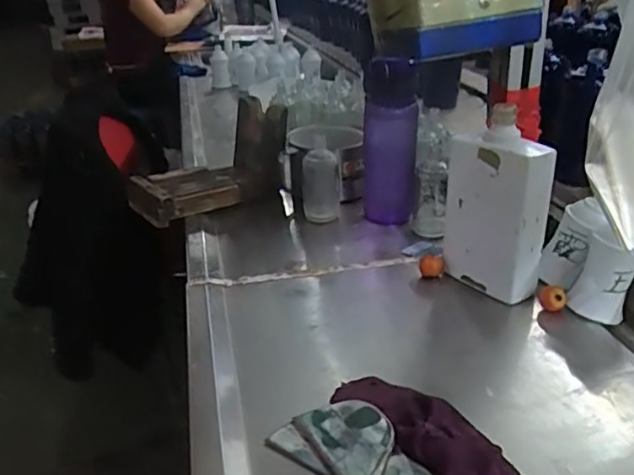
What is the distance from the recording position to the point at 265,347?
1.956ft

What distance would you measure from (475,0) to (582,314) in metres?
0.34

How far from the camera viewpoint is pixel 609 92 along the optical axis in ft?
1.47

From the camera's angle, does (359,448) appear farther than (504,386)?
No

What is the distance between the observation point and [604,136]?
452mm

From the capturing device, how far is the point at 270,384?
54.2 centimetres

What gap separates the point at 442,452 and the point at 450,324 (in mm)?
217

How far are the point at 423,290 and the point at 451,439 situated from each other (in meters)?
0.28

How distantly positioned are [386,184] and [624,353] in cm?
38.7

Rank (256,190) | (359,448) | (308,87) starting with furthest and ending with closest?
(308,87)
(256,190)
(359,448)

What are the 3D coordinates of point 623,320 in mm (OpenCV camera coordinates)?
(327, 89, 633)

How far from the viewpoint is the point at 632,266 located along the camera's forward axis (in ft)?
1.99

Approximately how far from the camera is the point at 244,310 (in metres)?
0.67

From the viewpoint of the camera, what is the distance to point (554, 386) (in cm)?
53.4

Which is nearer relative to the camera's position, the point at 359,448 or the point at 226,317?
the point at 359,448

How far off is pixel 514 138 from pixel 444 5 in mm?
150

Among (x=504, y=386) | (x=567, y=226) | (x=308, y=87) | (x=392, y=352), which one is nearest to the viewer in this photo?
(x=504, y=386)

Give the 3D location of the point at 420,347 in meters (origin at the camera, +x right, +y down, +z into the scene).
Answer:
(0.106, 0.113, 0.606)

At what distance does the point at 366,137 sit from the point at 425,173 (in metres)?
0.10

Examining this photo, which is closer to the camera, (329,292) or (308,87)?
(329,292)

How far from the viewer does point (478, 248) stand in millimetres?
664

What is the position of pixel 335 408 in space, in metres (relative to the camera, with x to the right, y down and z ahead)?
(0.016, 0.140, 0.485)

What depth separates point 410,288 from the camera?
704mm
